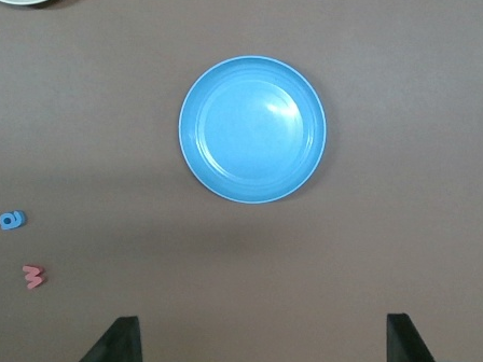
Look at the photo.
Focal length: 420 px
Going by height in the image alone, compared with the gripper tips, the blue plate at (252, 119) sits higher.
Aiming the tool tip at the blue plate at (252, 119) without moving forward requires 1.6 in to the left and 3.1 in up.
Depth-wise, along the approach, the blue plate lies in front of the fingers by 16.8 in.
